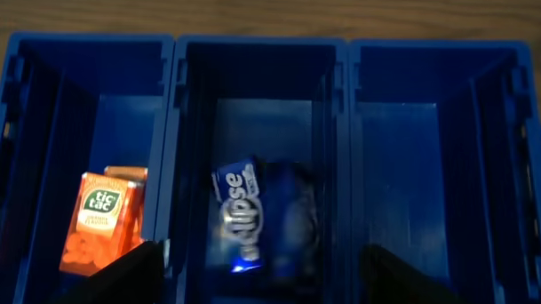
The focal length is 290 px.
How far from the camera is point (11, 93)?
15.4cm

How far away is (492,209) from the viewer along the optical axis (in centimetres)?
17.7

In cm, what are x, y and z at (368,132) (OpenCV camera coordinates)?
(7.9, -1.5, 23.6)

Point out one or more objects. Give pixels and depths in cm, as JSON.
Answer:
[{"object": "orange candy box", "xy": [99, 220], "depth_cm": 18.0}, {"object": "blue candy pack", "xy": [252, 218], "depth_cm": 19.1}]

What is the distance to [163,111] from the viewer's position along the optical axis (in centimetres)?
15.7

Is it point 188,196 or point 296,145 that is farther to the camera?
point 296,145

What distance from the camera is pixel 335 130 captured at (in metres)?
0.159

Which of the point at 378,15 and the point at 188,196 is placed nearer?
the point at 188,196

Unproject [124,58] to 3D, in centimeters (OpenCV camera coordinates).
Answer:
(-9.3, -6.0, 18.4)

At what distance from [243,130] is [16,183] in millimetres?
145

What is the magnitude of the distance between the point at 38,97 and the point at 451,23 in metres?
0.328

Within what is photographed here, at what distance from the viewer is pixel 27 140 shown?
161 mm

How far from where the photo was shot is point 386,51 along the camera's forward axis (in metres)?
0.173

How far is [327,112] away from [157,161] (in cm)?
10.2

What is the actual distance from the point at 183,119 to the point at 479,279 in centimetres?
20.9

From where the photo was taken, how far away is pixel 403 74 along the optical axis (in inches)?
7.70

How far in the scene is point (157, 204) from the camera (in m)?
0.147

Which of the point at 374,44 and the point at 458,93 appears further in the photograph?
the point at 458,93
